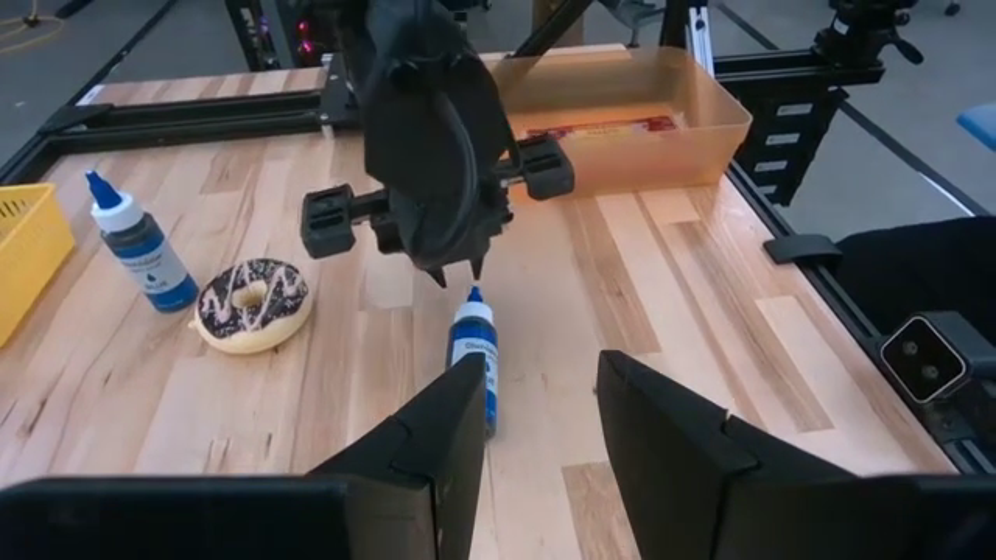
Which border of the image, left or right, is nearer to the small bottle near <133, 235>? left
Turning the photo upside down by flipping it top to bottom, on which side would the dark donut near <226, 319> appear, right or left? left
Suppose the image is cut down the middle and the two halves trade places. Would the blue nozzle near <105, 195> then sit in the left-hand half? no
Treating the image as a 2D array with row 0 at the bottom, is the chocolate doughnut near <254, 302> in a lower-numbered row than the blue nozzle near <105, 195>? yes
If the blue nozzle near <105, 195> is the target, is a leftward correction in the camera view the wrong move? no
